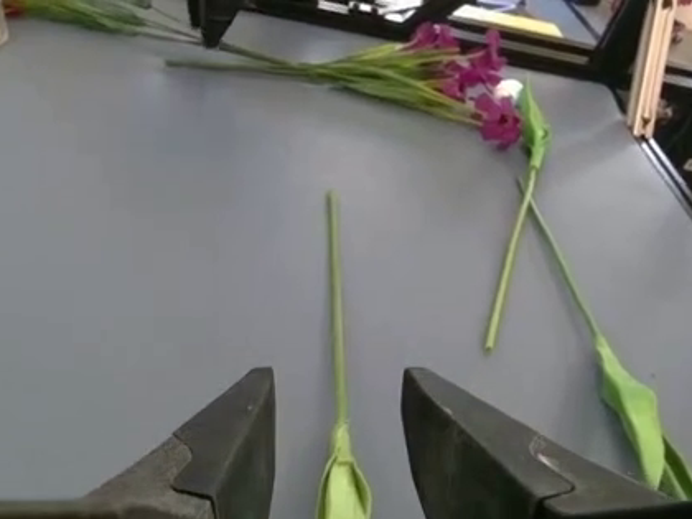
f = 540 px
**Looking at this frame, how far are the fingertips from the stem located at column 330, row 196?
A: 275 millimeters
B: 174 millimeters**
A

